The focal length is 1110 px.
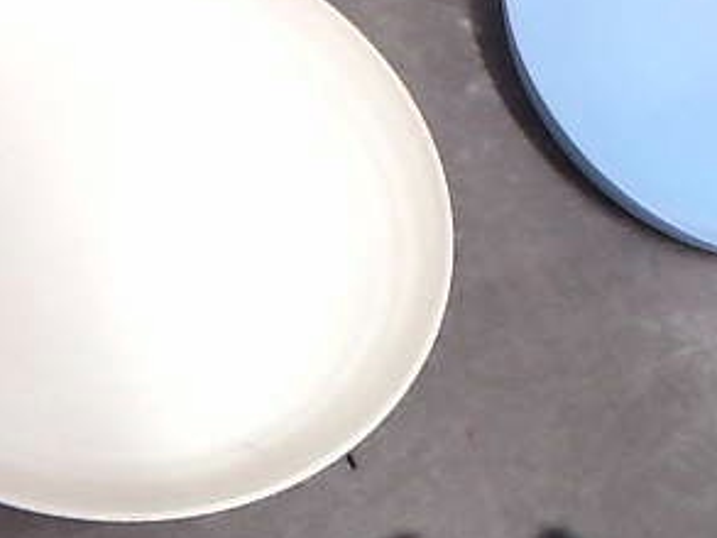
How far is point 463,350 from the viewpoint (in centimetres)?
38.6

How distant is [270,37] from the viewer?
397 millimetres

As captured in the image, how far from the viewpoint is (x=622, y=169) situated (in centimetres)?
43.5

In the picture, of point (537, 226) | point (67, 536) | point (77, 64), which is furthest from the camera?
point (537, 226)

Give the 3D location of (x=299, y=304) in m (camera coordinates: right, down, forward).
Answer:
(-0.019, 0.012, 0.366)

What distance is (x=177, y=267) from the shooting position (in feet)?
1.175

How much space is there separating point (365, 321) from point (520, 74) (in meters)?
0.126

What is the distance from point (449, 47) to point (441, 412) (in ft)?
0.500

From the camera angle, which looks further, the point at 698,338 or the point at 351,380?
the point at 698,338

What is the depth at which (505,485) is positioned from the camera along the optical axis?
368mm

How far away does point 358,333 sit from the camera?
14.30 inches

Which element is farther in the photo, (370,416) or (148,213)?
(148,213)

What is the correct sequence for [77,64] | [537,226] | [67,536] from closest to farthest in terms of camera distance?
[67,536]
[77,64]
[537,226]

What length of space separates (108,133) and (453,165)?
0.125 metres

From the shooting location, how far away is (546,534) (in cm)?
36.5

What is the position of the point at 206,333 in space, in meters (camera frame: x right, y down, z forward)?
(-0.047, 0.020, 0.351)

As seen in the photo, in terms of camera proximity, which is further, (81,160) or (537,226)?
(537,226)

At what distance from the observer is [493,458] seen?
37.2 centimetres

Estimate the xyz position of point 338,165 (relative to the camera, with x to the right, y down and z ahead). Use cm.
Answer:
(-0.7, -3.6, 39.0)

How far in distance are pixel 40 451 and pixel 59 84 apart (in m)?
0.123

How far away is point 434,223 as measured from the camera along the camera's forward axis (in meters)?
0.377

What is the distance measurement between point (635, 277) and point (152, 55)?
19.5 cm

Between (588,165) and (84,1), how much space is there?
18.6cm
